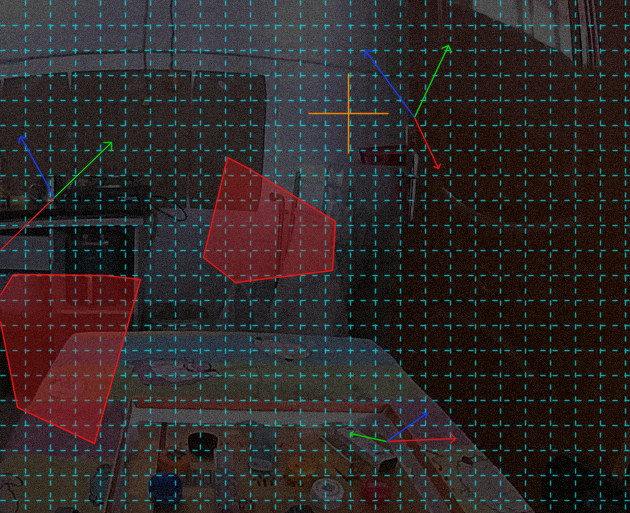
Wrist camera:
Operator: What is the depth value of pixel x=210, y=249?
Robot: Somewhere near 231 centimetres.
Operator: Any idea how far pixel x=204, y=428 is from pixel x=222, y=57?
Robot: 208 centimetres or so.
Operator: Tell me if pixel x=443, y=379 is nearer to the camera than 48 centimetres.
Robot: Nope.
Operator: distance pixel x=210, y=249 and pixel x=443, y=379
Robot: Just about 146 centimetres.
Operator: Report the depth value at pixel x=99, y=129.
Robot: Close to 212 centimetres.
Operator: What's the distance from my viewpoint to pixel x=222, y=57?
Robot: About 223 centimetres from the camera.
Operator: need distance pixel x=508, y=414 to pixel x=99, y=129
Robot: ~203 centimetres
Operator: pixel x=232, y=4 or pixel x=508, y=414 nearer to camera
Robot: pixel x=508, y=414
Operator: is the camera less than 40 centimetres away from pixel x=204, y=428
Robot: Nope.
